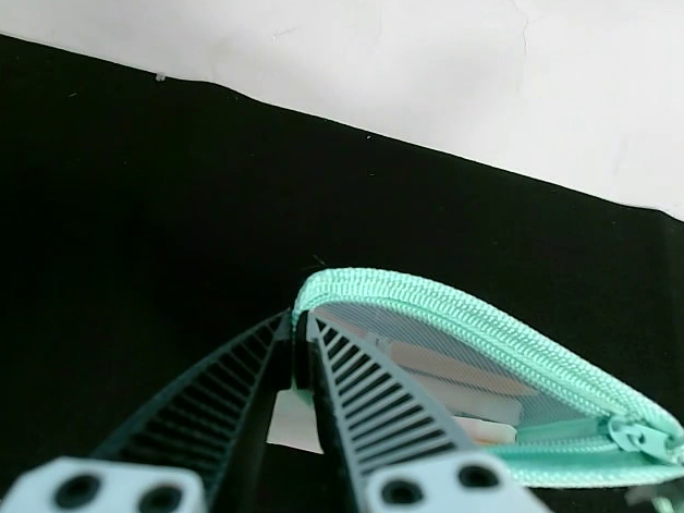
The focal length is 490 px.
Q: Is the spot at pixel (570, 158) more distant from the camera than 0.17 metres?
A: Yes.
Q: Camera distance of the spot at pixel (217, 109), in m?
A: 0.28 metres.
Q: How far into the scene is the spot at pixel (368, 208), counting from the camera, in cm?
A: 29 centimetres.
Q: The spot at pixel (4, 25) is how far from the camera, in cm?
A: 28 centimetres.
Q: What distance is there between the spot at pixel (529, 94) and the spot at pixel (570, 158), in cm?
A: 5 centimetres.
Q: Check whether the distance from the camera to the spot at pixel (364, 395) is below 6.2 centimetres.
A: No.
